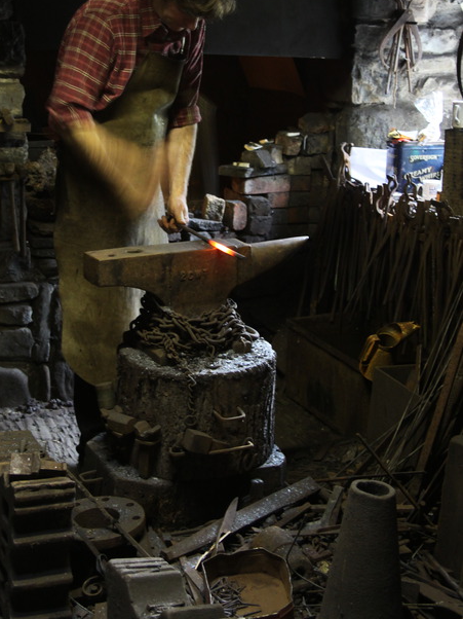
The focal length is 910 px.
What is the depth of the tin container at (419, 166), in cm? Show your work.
Edge pixels: (386, 166), (442, 166)
True span ≈ 32.9 cm
Span in the image = 442 − 386 = 56 px
Distance = focal length × true span / span in the image = 910 × 32.9 / 56 = 534.6 cm
